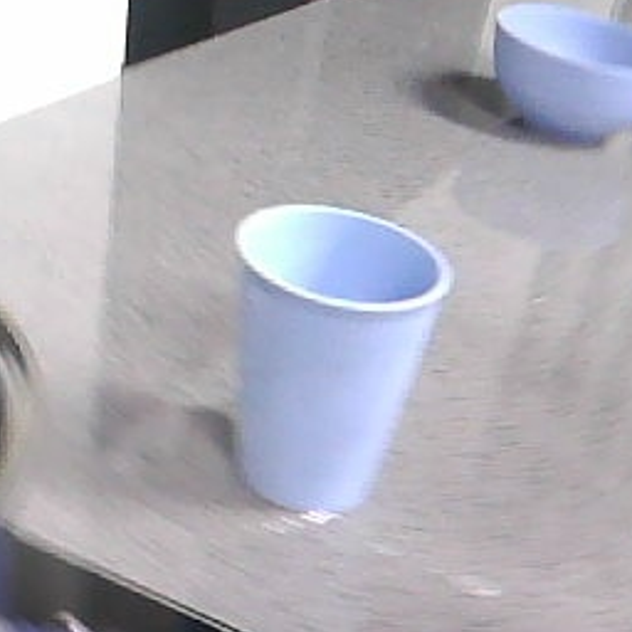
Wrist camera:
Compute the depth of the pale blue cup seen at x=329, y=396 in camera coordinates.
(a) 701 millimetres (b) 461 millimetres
b
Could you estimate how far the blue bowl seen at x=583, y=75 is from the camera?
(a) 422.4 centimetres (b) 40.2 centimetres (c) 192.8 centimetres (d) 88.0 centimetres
d
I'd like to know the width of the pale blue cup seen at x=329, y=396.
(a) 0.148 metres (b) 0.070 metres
b
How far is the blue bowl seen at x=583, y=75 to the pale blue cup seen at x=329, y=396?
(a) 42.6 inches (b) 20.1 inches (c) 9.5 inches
b
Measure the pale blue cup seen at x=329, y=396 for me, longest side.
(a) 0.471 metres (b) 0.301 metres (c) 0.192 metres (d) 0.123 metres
d
